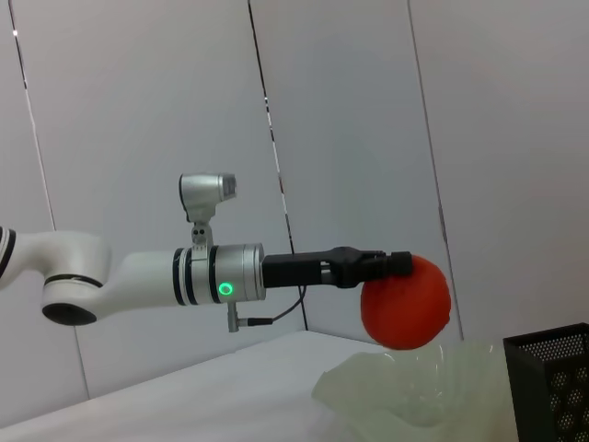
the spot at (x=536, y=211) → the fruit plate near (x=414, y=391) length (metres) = 0.239
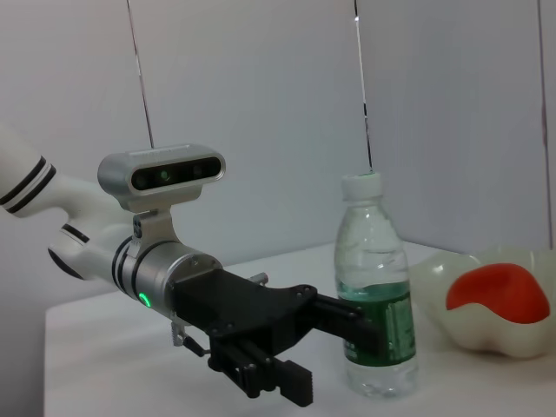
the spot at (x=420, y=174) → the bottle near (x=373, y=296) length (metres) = 0.521
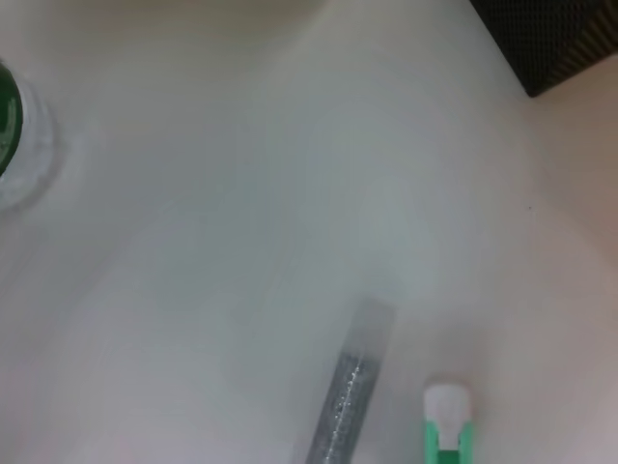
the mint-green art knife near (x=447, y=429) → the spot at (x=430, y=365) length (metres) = 0.021
